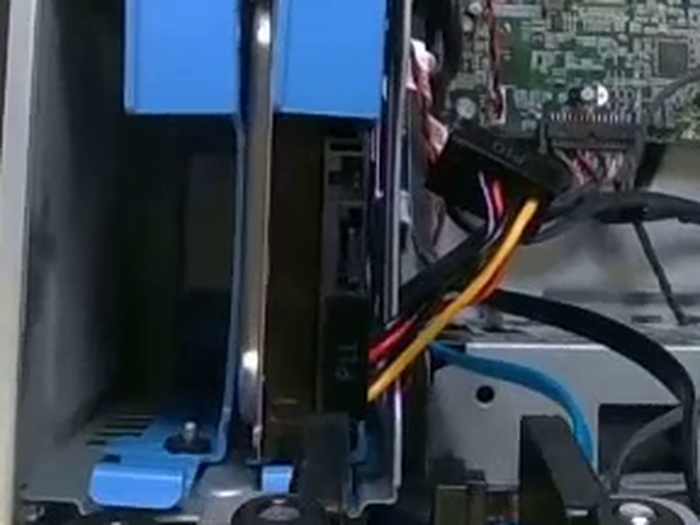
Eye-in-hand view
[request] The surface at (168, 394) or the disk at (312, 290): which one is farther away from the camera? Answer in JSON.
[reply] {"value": "surface at (168, 394)"}
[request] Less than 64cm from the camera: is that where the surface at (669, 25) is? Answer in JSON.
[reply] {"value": true}
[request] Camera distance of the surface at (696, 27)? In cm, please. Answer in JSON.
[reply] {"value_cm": 32.7}
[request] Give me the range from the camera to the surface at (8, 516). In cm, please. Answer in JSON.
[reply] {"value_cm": 17.1}
